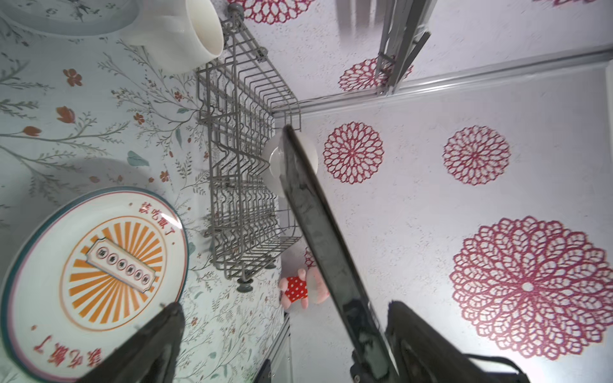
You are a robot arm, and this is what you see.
Please tell me whether the spot at pixel [493, 24] or the spot at pixel [302, 360] is farther from the camera.
The spot at pixel [302, 360].

Can you tell how far the spot at pixel [516, 65] is from the camera in inches?
22.8 inches.

Check the photo: how much farther is the spot at pixel [370, 216] than the spot at pixel [109, 48] in inches?
19.4 inches.

need distance the spot at pixel [493, 24] to the spot at pixel [370, 216]
(in inches)
20.7 inches.

Distance of the spot at pixel [543, 100] from the lens in inches?
23.4 inches.

Does the spot at pixel [503, 171] lie beyond 10 inches of the camera? Reply YES or NO.
YES.

